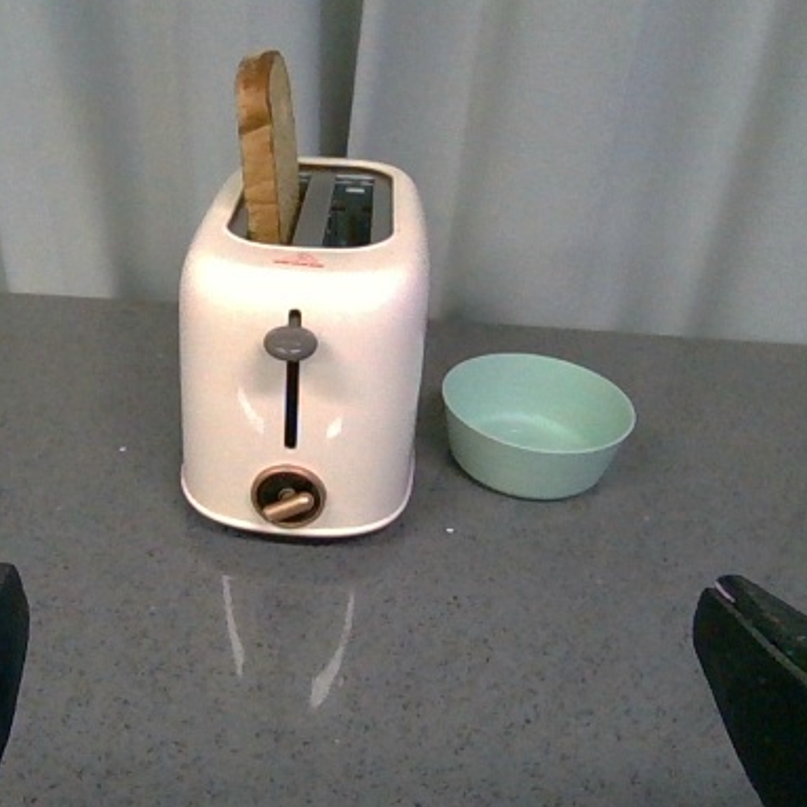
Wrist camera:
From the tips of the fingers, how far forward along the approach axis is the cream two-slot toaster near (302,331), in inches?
10.9

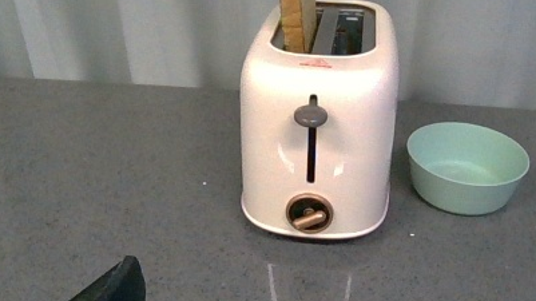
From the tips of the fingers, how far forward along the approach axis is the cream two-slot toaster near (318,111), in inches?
10.7

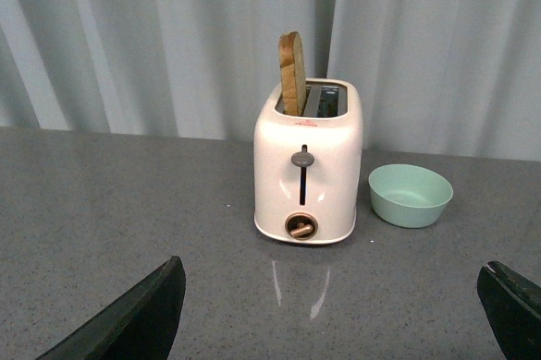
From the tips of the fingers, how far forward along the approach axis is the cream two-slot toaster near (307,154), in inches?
11.0

